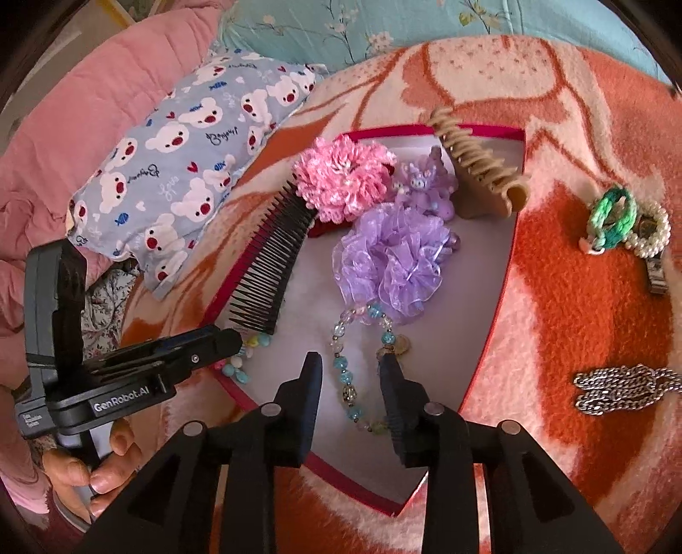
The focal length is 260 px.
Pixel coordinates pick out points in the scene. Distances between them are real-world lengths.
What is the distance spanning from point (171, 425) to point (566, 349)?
28.9 centimetres

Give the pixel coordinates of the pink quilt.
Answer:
[85,106]

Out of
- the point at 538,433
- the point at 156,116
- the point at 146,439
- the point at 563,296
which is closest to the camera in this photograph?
the point at 538,433

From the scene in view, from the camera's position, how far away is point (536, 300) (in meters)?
0.128

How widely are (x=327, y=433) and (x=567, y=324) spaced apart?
0.518ft

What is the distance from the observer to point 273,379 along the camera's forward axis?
17.3 cm

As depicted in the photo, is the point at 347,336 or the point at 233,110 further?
the point at 233,110

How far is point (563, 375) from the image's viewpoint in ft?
0.340

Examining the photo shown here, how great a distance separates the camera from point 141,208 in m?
0.298

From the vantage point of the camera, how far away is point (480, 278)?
144mm

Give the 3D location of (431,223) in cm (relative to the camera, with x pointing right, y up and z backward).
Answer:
(5.1, 4.1, -14.8)

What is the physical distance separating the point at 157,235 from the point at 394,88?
16.57 inches

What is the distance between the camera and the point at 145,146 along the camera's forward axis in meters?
0.279

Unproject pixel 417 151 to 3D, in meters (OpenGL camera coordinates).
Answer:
(0.073, 0.144, -0.234)

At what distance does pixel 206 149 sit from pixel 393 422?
1.437 feet

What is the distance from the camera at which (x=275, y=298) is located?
0.204 metres

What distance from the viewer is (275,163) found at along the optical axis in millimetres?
373

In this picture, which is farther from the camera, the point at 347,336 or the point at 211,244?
the point at 211,244
